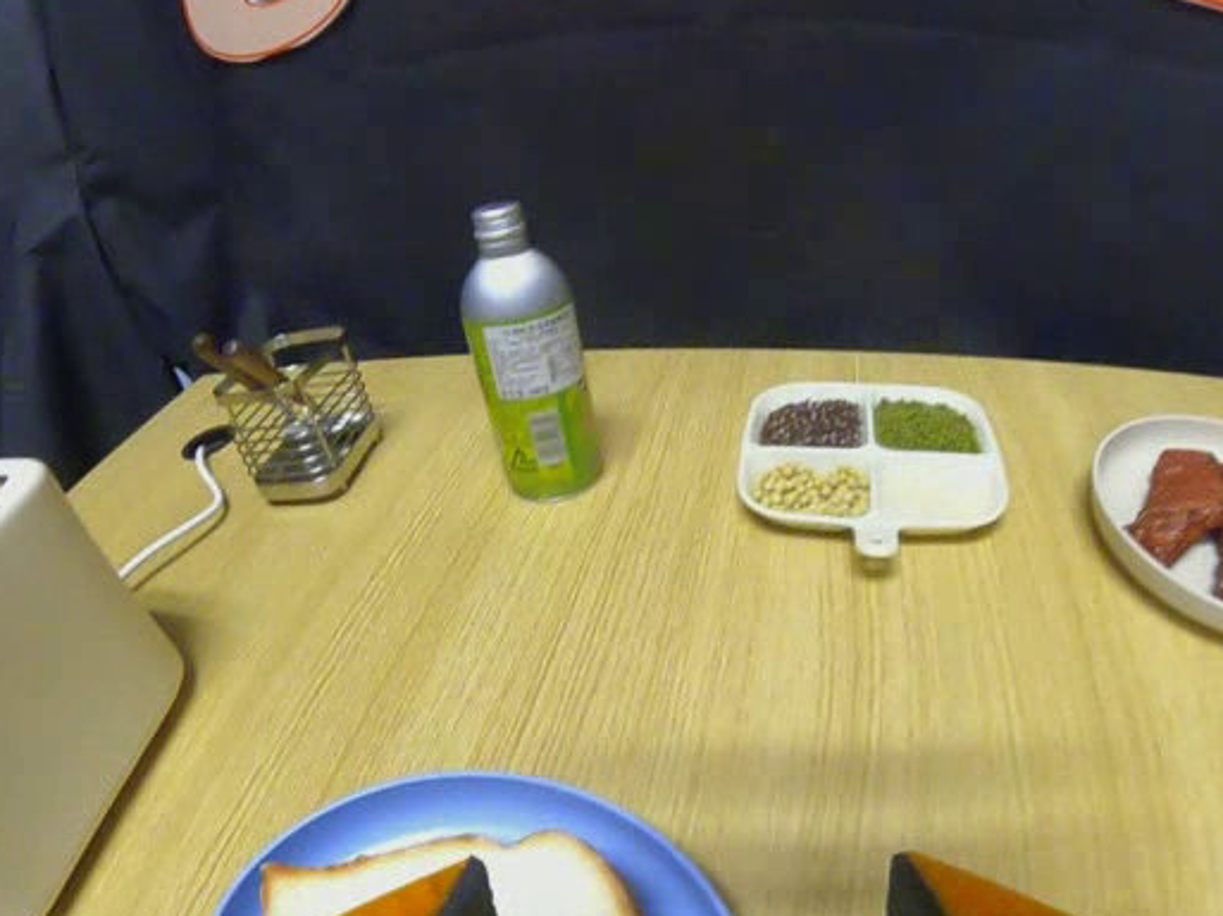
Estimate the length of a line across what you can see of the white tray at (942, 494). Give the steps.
Physical size ≈ 16.3 cm
Edges: (739, 466), (1004, 474)
Apparent size = √((1004 - 739)² + (474 - 466)²) = 265 px
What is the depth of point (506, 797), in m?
0.28
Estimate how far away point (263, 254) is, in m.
0.79
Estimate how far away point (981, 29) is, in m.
0.44
